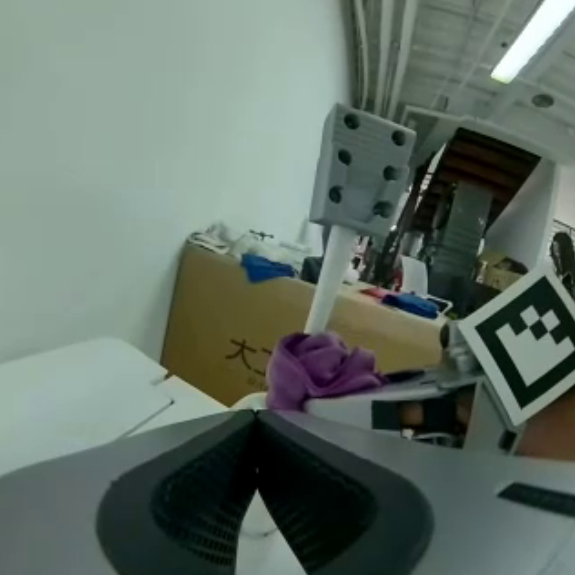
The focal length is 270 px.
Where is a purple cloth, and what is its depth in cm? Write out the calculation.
Pixel: (306, 364)
Edges: (268, 380), (369, 351)
Apparent size = sqrt((369 - 268)**2 + (380 - 351)**2) = 105 px
Real size ~ 8.1 cm
Depth = focal length * real size / apparent size = 270 * 8.1 / 105 = 20.8 cm
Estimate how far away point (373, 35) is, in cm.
169.5
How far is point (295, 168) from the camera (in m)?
1.462
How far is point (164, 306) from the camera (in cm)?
76.8
